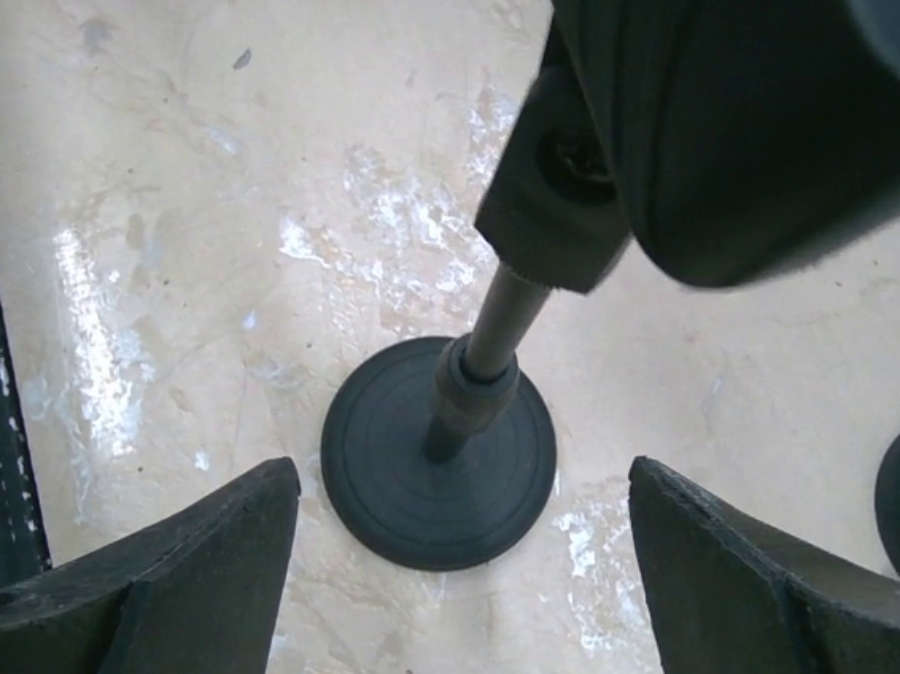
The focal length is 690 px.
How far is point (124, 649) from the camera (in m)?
0.07
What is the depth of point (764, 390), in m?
0.36
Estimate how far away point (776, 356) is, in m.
0.36
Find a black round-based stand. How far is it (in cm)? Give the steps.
Position in the image: (438, 515)
Opposite edges: (331, 404), (541, 511)
Size in the image = √((541 - 331)² + (511 - 404)²) = 236 px
True size ≈ 10.9 cm
Depth = focal length · true size / size in the image = 690 · 10.9 / 236 = 31.9 cm
